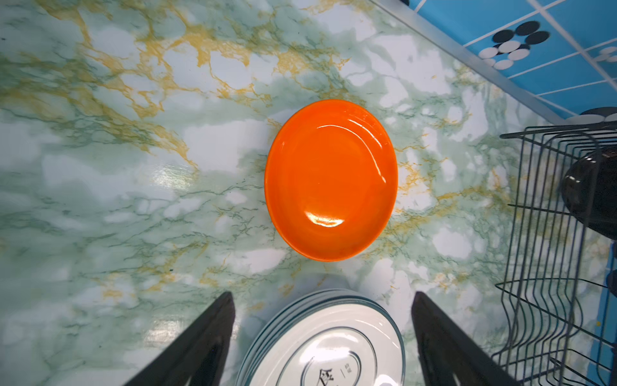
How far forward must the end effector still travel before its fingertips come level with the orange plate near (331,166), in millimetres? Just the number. 156
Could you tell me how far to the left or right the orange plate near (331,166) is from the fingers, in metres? 0.014 to the right
